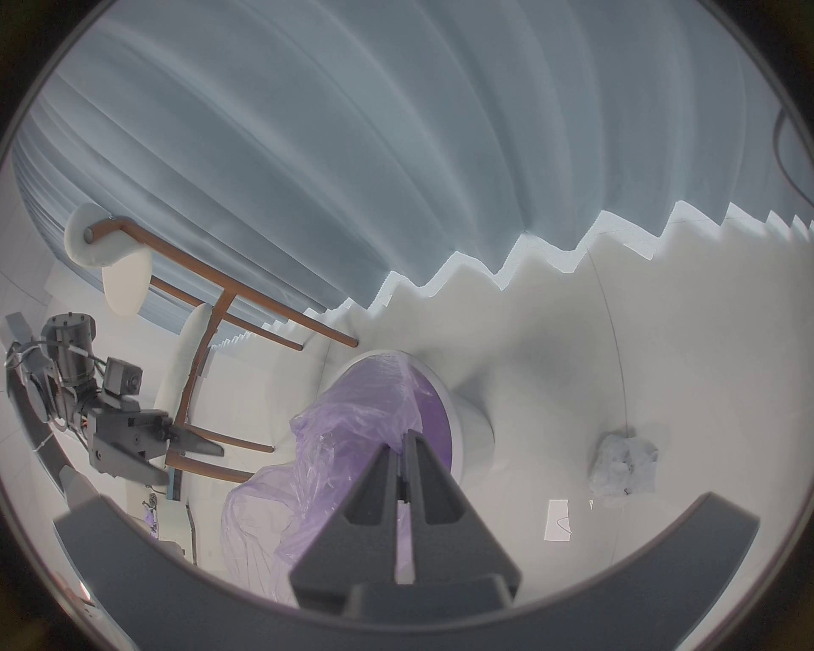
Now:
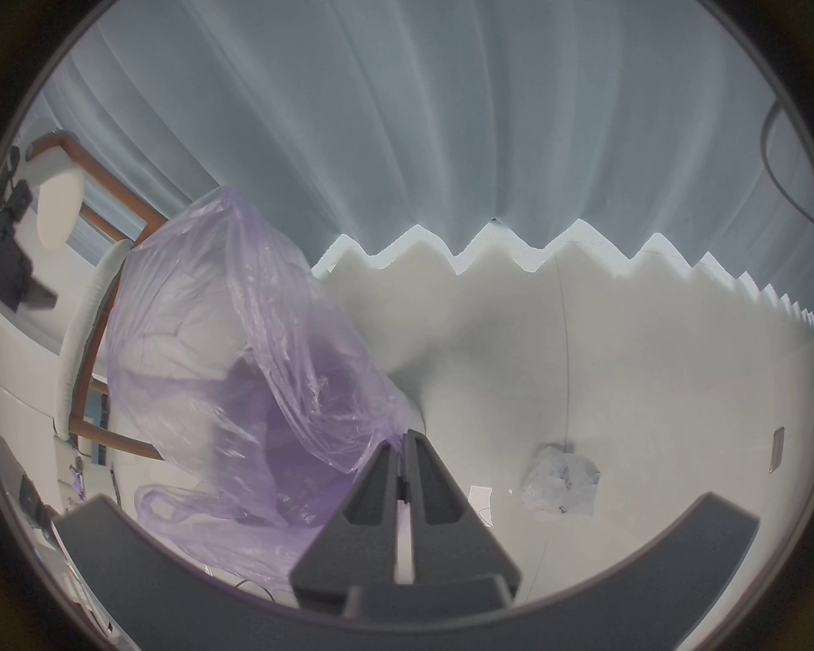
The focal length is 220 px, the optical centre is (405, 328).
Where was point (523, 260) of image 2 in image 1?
[559, 263]
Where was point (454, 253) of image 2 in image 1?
[494, 271]
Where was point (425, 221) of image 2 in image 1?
[462, 247]
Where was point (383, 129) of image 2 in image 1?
[408, 177]
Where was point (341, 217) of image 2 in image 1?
[388, 257]
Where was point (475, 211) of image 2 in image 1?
[504, 229]
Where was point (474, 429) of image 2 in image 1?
[538, 428]
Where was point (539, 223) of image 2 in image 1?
[564, 228]
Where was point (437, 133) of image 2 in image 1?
[456, 175]
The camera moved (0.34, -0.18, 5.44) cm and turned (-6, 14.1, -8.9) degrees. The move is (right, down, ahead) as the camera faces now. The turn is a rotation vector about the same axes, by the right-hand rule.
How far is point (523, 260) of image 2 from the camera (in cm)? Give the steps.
Same point in image 1: (559, 263)
Lens distortion: too large to triangulate
Depth: about 42.0 cm
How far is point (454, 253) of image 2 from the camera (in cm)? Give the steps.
Same point in image 1: (494, 271)
Lens distortion: small
Without the rotation = (494, 271) rotated by (6, -14.1, 8.9) degrees = (446, 261)
Parallax in x = 446 - 454 = -8 px, too small to triangulate
Depth: about 43.3 cm
